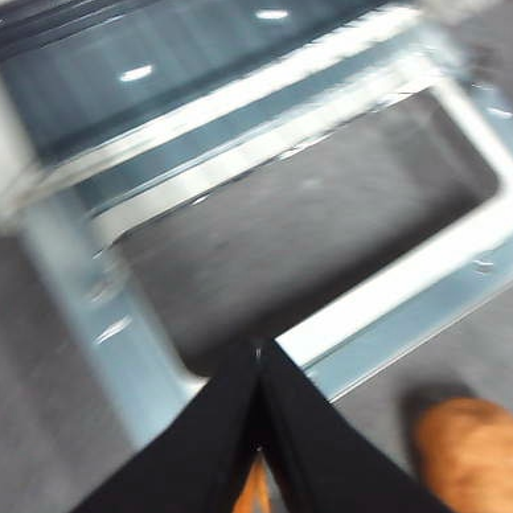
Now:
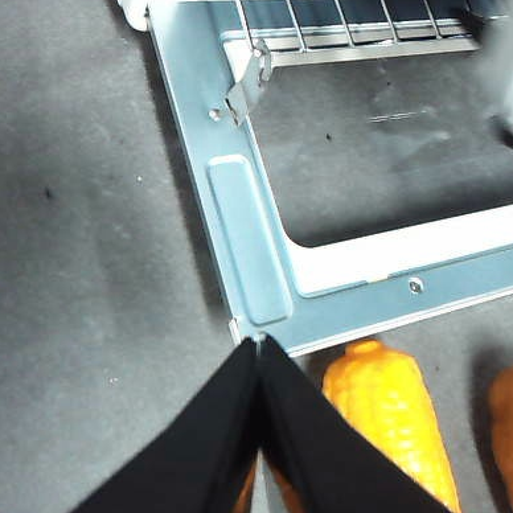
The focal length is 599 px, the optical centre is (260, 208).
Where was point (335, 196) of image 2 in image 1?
[241, 297]
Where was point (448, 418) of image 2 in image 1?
hidden
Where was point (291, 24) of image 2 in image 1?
[151, 171]
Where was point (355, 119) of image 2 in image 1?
[245, 217]
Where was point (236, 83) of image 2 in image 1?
[106, 258]
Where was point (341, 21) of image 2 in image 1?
[197, 149]
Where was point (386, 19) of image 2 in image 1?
[238, 130]
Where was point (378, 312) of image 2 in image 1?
hidden
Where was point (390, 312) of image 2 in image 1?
hidden
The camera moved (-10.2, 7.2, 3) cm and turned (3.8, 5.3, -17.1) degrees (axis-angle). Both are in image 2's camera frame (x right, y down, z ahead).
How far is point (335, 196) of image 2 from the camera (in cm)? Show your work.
Same point in image 1: (241, 297)
Lens distortion: small
Without the rotation = (241, 297) rotated by (-3.8, -5.3, 17.1) degrees = (154, 320)
Shift in x = 154 - 335 = -181 px
Pixels from centre = 154 - 260 = -106 px
Depth = (focal length * move right - pixels from centre * move ahead) / shift = (599 * (-10.2) - (-106) * 3) / (-181) = (-6109.8 - (-318)) / (-181) = -5791.8 / (-181) = 32.0 cm
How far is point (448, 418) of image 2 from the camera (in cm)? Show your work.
Same point in image 1: hidden, so can't triangulate
Depth: about 29.7 cm
